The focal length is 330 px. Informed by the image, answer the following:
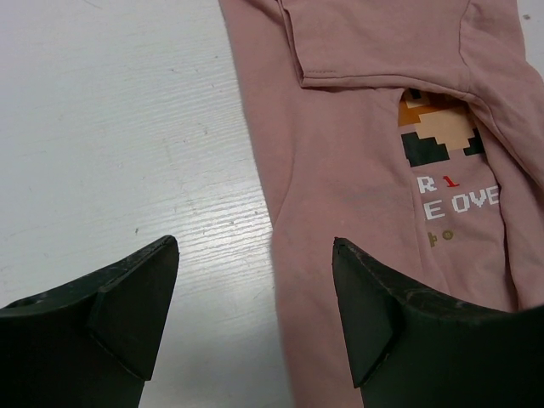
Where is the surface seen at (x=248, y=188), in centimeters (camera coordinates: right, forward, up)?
(-1.3, 24.8, 1.4)

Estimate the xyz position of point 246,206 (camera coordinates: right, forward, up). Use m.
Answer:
(-0.014, 0.245, 0.000)

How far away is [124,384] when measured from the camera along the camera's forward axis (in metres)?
0.096

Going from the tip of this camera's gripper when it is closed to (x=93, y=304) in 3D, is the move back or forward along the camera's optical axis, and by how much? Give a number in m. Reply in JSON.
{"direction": "back", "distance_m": 0.071}

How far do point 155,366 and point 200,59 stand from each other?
232mm

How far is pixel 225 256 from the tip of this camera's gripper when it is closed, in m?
0.091

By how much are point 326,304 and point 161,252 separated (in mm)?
138

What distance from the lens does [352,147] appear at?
9.96 inches

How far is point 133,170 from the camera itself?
246mm

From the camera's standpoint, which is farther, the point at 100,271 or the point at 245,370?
the point at 245,370

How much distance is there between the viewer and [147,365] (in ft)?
0.371

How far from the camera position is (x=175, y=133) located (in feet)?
0.835

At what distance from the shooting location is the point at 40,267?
22.6 centimetres

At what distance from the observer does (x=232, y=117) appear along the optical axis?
0.260 m

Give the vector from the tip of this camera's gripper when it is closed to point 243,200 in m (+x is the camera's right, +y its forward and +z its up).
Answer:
(-0.011, 0.096, 0.022)

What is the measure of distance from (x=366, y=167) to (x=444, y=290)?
10.3cm

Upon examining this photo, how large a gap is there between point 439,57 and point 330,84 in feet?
0.301

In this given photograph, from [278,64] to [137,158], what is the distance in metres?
0.133

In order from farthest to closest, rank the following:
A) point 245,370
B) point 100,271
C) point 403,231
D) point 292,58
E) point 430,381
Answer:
point 292,58 > point 403,231 > point 245,370 > point 100,271 > point 430,381

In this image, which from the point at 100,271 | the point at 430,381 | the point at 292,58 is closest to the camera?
the point at 430,381

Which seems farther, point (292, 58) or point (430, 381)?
point (292, 58)

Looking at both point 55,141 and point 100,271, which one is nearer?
point 100,271

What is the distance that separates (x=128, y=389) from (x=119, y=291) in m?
0.032

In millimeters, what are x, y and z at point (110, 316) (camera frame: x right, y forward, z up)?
(-40, 86, -28)

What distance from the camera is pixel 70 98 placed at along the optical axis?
256mm

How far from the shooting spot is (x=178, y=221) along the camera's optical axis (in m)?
0.239

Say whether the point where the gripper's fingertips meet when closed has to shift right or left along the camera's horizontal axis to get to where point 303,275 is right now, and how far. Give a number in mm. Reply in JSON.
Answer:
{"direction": "right", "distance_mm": 31}
